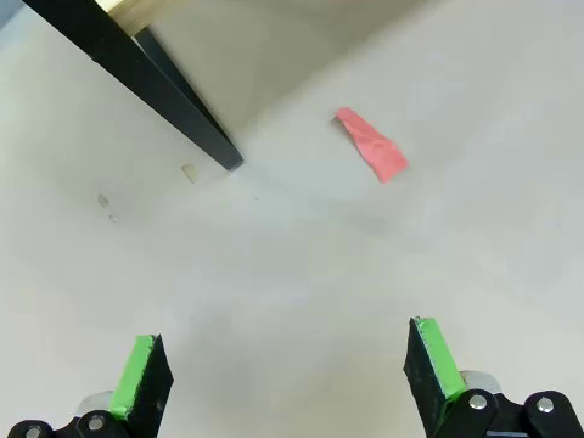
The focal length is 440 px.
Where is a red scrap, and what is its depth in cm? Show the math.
Location: (370, 141)
Edges: (348, 109), (396, 174)
Apparent span = √((396 - 348)² + (174 - 109)²) = 81 px
Actual span ≈ 4.7 cm
Distance from the camera = focal length × actual span / apparent span = 440 × 4.7 / 81 = 25.5 cm
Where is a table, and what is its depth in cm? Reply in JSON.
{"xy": [225, 273], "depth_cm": 24.7}
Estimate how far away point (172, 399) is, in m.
0.243
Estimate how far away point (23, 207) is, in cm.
28.0
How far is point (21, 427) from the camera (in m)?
0.089
